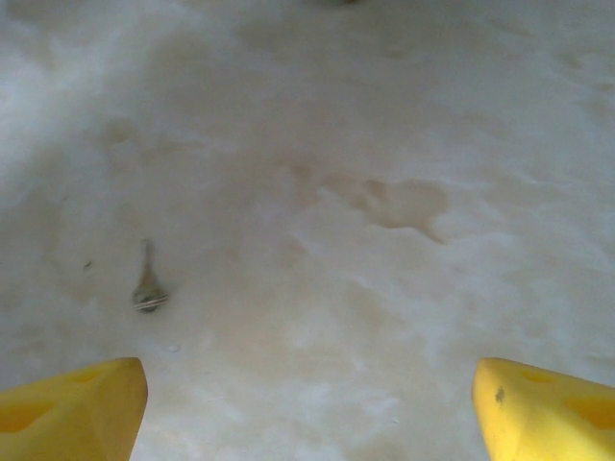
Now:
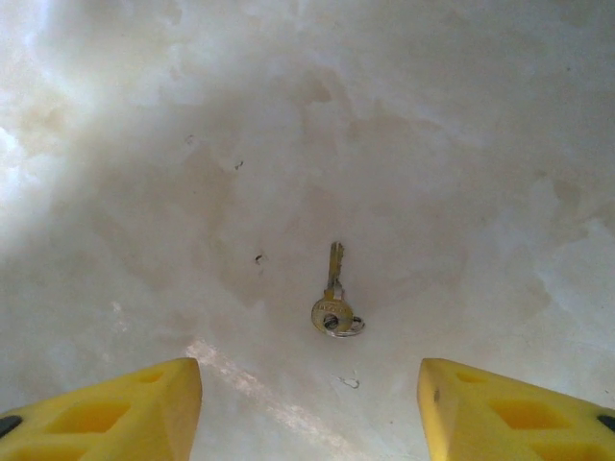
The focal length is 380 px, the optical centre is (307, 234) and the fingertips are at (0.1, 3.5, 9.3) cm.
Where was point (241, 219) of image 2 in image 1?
[71, 240]
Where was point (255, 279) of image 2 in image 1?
[86, 282]
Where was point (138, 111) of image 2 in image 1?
out of view
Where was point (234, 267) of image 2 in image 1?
[68, 277]
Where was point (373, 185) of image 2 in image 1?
[165, 194]
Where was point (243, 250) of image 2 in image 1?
[74, 263]
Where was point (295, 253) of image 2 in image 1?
[114, 255]
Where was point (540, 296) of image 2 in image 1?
[297, 249]
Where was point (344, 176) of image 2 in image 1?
[144, 191]
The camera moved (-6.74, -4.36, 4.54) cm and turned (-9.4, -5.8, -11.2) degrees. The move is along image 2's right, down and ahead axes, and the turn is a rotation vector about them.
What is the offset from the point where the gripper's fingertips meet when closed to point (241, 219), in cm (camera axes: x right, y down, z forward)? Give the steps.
Match in image 1: (71, 240)
Lens distortion: small
Without the rotation = (71, 240) rotated by (9.4, 5.8, 11.2) degrees = (126, 138)
Disparity in x = 126 - 241 = -115 px
Pixels from centre = 126 - 307 = -181 px
Depth = (focal length * move right - pixels from centre * move ahead) / disparity = (380 * (-6.74) - (-181) * 4.54) / (-115) = (-2561.2 - (-821.74)) / (-115) = -1739.46 / (-115) = 15.1 cm
Right of the camera = (x - centre x) * depth / focal length = (241 - 307) * 15.1 / 380 = -2.6 cm
Down from the camera = (y - centre y) * depth / focal length = (219 - 234) * 15.1 / 380 = -0.6 cm
From the fingertips = (right, down, depth) - fingertips = (-2.6, -0.6, 15.1) - (0.1, 3.5, 9.3) = (-2.7, -4.1, 5.8) cm
Between the fingers? no
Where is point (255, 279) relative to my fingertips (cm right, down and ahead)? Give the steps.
Match in image 1: (86, 282)
Lens distortion: small
Without the rotation = (86, 282) rotated by (9.4, 5.8, 11.2) degrees = (135, 181)
Disparity in x = 135 - 255 = -120 px
Pixels from centre = 135 - 307 = -172 px
Depth = (focal length * move right - pixels from centre * move ahead) / disparity = (380 * (-6.74) - (-172) * 4.54) / (-120) = (-2561.2 - (-780.88)) / (-120) = -1780.32 / (-120) = 14.8 cm
Right of the camera = (x - centre x) * depth / focal length = (255 - 307) * 14.8 / 380 = -2.0 cm
Down from the camera = (y - centre y) * depth / focal length = (279 - 234) * 14.8 / 380 = 1.8 cm
From the fingertips = (right, down, depth) - fingertips = (-2.0, 1.8, 14.8) - (0.1, 3.5, 9.3) = (-2.1, -1.7, 5.5) cm
Between the fingers? no
